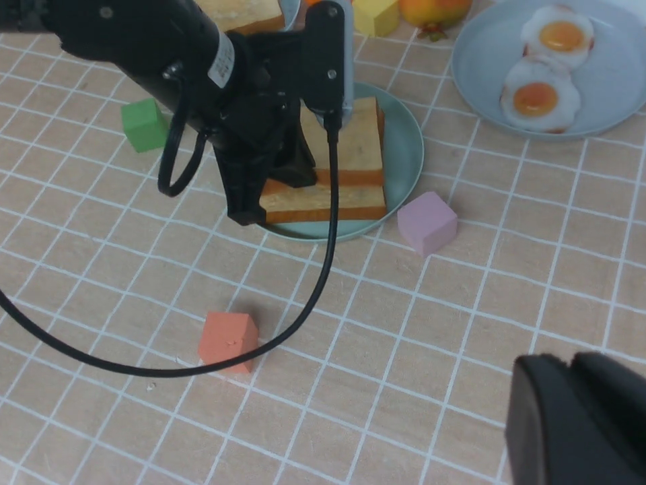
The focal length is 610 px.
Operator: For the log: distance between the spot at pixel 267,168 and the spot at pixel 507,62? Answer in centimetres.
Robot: 30.9 cm
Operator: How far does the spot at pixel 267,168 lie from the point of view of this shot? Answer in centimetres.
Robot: 42.8 cm
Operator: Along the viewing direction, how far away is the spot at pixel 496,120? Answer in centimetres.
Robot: 55.4 cm
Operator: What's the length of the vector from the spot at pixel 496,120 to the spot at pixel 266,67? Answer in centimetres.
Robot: 24.9 cm
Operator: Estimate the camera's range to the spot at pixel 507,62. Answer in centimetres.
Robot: 60.7 cm
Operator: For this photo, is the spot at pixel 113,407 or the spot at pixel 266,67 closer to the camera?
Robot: The spot at pixel 266,67
